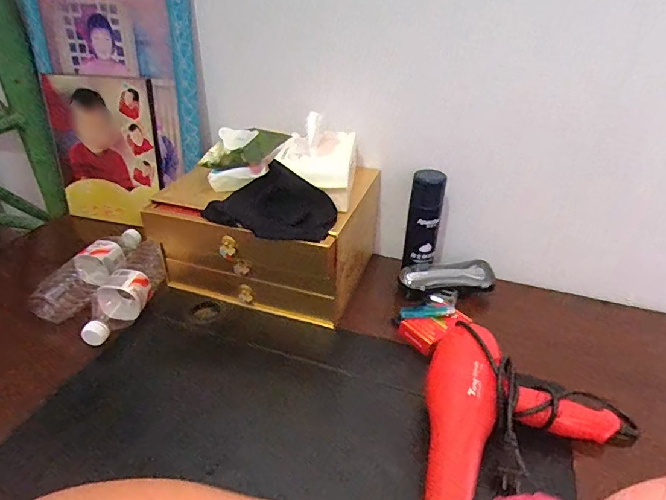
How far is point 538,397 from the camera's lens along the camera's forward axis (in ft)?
1.670

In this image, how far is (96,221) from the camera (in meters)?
0.974

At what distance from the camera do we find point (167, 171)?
879 millimetres

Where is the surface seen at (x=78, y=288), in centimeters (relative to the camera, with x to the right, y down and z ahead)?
(-40.5, 6.1, 67.6)

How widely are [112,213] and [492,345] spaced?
816 millimetres

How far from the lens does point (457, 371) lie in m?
0.505

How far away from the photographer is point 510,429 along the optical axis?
47.7 cm

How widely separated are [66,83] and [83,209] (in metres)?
0.260

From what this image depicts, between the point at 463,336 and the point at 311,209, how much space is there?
0.246 m

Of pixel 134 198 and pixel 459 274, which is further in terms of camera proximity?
pixel 134 198

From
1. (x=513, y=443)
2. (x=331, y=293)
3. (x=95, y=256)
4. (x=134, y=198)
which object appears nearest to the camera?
(x=513, y=443)

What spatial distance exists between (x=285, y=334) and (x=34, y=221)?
0.891 meters

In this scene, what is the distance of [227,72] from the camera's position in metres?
0.816

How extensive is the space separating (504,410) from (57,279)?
0.656 metres

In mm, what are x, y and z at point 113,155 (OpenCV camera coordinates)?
(-449, -193, 873)

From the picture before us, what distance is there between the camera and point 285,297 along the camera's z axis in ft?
2.694

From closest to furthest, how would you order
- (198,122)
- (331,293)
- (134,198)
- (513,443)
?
1. (513,443)
2. (331,293)
3. (198,122)
4. (134,198)

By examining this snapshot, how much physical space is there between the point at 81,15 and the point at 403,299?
0.772 m

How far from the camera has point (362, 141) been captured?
3.511 ft

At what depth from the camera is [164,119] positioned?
82.7 centimetres

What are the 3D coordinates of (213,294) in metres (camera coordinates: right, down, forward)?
(-0.198, 0.073, 0.718)

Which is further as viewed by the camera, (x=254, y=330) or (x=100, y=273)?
(x=100, y=273)
